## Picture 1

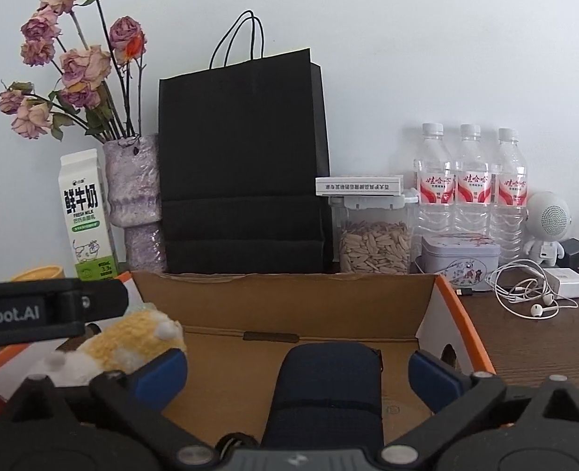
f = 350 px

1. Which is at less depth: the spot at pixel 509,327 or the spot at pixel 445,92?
the spot at pixel 509,327
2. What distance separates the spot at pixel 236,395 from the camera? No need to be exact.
0.26m
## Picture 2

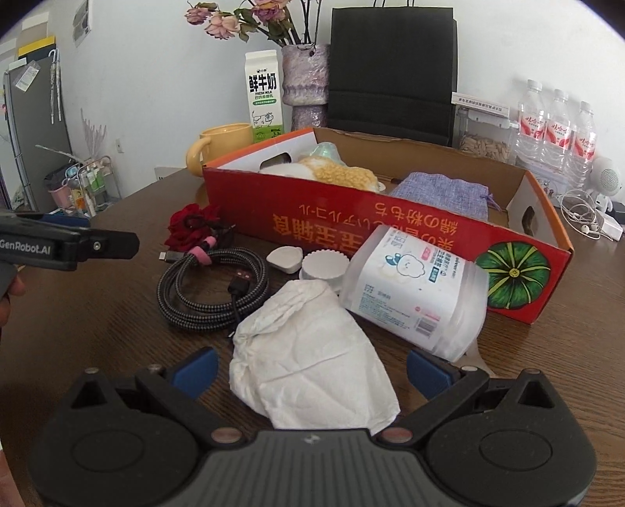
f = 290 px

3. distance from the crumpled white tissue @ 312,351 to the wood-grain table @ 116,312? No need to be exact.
0.18m
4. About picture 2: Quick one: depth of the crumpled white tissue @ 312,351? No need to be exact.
0.13m
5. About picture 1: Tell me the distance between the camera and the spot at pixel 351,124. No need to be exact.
0.54m
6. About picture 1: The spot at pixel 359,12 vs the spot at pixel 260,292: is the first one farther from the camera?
yes
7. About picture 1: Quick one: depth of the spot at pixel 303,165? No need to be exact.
0.45m
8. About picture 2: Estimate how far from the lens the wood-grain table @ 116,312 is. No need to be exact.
0.21m
